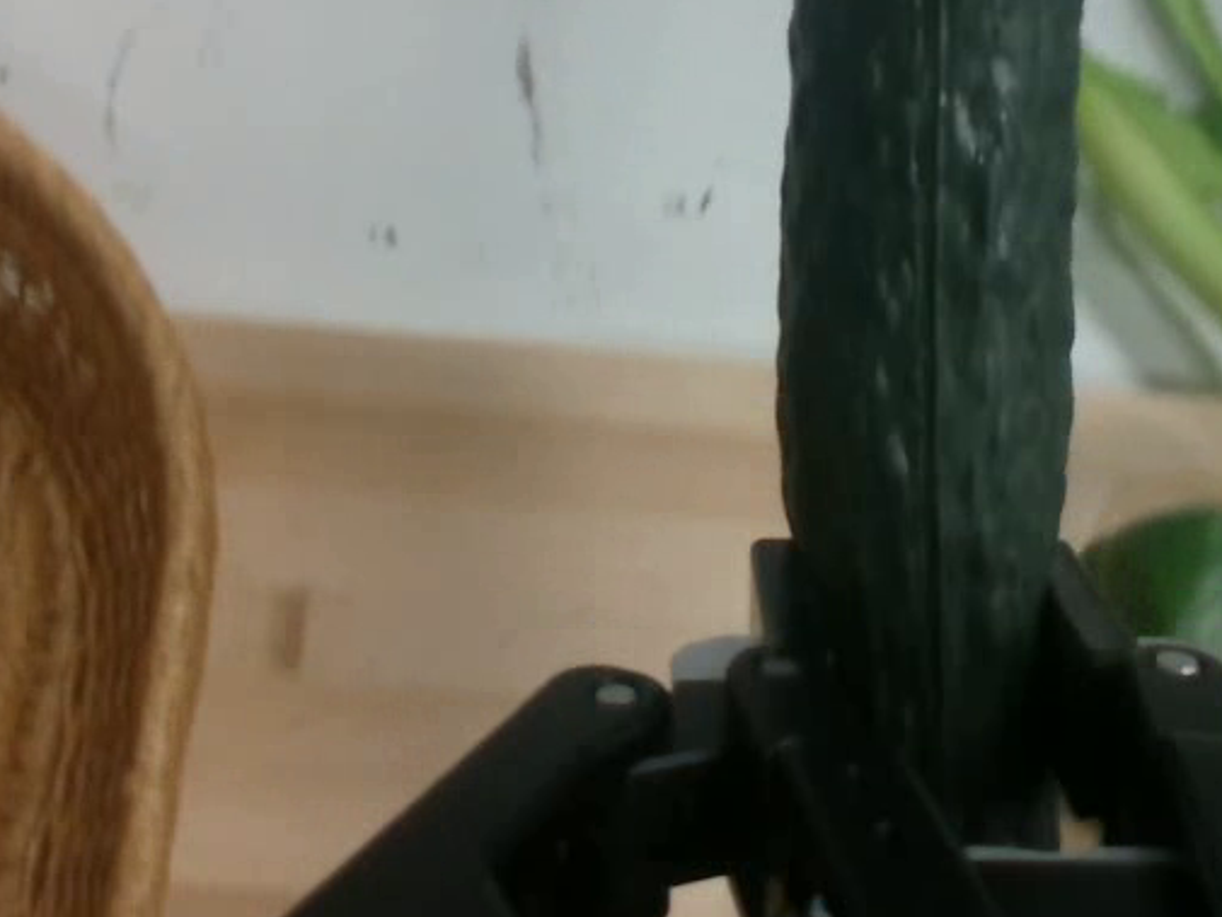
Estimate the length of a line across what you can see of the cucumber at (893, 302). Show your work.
Real size ≈ 2.9 cm
Edge pixels: (780, 298), (1070, 310)
Size in pixels = √((1070 - 780)² + (310 - 298)²) = 290 px
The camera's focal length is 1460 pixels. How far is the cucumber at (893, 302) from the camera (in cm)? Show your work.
Distance from the camera = focal length × real size / size in pixels = 1460 × 2.9 / 290 = 14.6 cm
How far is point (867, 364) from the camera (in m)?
0.143
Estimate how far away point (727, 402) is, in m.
0.369
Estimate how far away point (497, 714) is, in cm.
34.4
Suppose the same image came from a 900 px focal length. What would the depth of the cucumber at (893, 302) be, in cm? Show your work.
Distance from the camera = focal length × real size / size in pixels = 900 × 2.9 / 290 = 9.0 cm
